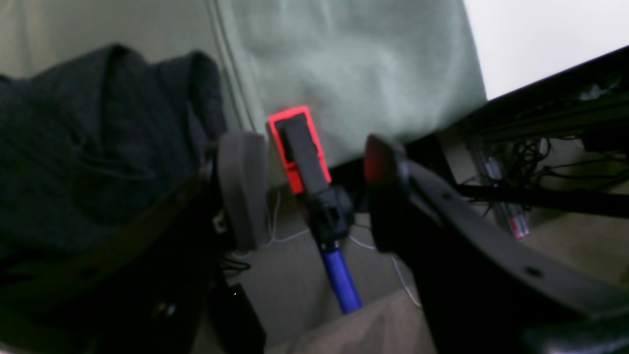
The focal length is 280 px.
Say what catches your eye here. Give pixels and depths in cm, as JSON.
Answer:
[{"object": "t-shirt", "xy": [89, 144], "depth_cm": 14.1}, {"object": "red clamp", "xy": [296, 144], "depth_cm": 16.3}]

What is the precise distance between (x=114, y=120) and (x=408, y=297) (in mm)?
993

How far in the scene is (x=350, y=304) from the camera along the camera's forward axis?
0.226 meters

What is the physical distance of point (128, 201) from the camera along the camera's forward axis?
0.147 m

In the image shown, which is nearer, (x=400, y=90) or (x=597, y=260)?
(x=400, y=90)

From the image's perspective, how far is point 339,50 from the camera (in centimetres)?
19.7

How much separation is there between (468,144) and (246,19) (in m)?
0.845

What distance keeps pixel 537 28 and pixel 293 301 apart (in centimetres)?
89.5

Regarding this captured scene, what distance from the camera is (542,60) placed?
8.14 inches

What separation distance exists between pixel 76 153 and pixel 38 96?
40 millimetres

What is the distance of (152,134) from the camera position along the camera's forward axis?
15.4 centimetres

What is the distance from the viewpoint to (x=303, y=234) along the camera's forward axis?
90.2 cm

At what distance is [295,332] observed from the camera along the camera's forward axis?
2.961 ft

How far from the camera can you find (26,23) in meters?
0.184

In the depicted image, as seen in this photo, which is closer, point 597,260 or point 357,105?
point 357,105

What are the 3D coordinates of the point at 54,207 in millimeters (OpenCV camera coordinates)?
(-135, 16, 143)

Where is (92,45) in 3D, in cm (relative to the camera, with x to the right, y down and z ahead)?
(-15.2, -9.0, 18.8)

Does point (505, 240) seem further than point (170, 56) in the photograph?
No
